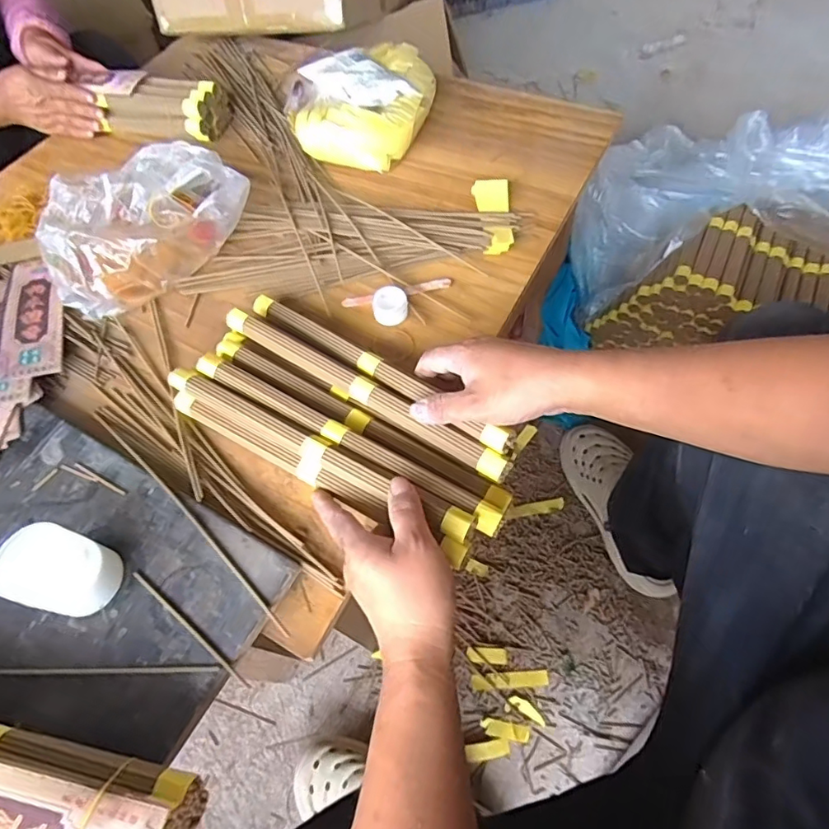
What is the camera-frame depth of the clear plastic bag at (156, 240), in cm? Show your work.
Edges: (40, 257), (250, 187)
Physical size across the line of sight ≈ 26.0 cm
Apparent size = √((250 - 40)² + (257 - 187)²) = 221 px
Focal length ≈ 520 px
Depth = focal length × physical size / apparent size = 520 × 26.0 / 221 = 61.2 cm
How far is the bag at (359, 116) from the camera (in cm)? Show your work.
Edges: (283, 108), (431, 108)
Physical size across the line of sight ≈ 20.2 cm
Apparent size = 431 - 283 = 148 px
Depth = focal length × physical size / apparent size = 520 × 20.2 / 148 = 71.0 cm
